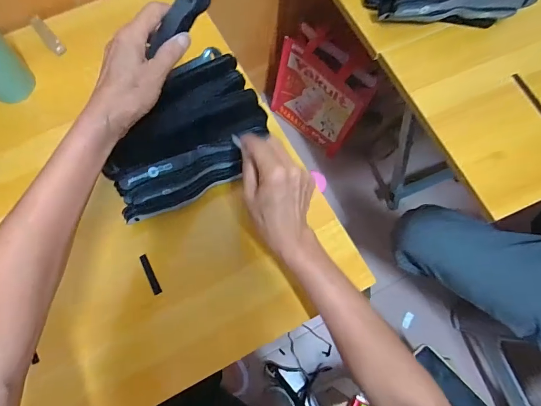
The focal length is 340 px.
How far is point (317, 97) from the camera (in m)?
0.86
